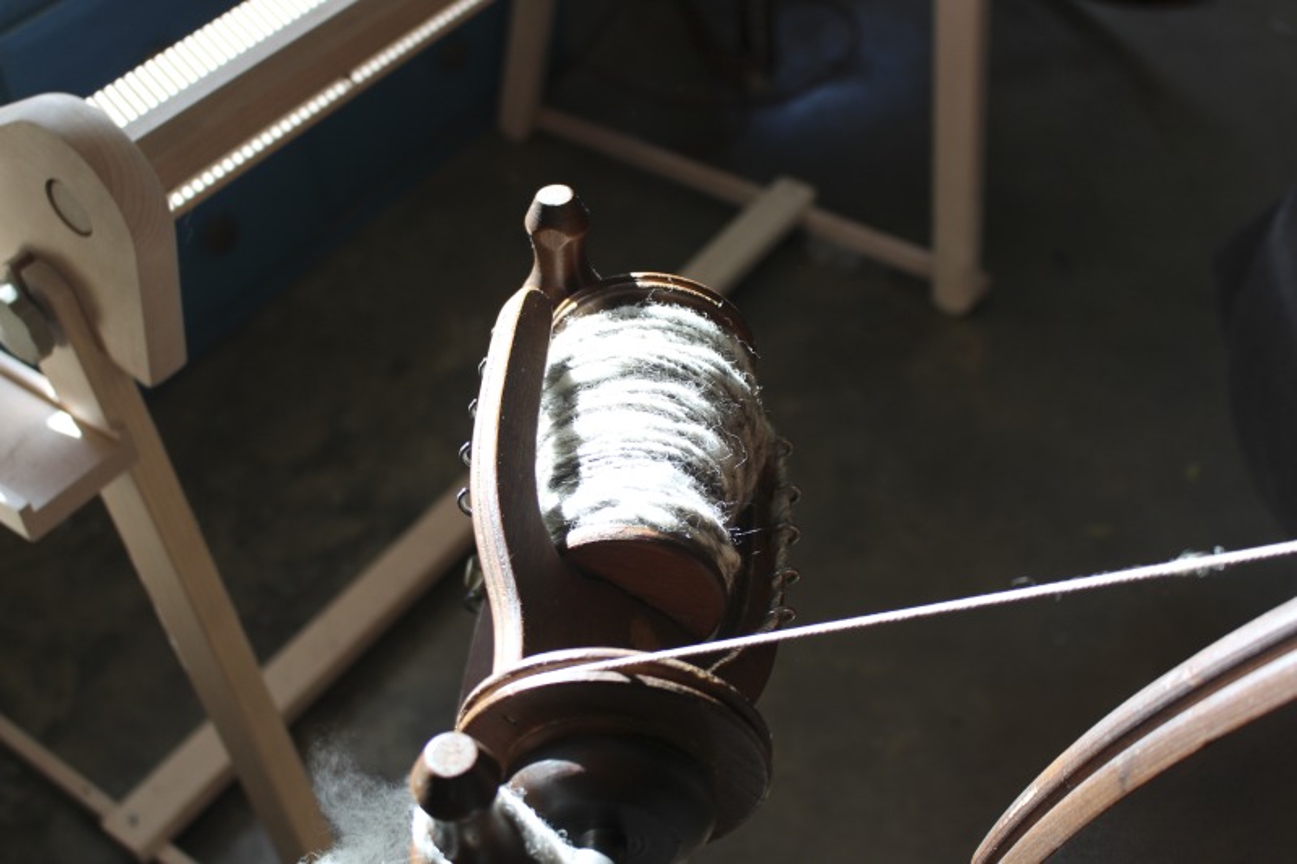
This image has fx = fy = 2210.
How wide should I open the fingers to get around the white yarn on bobbin? No need to be exact.
7 centimetres

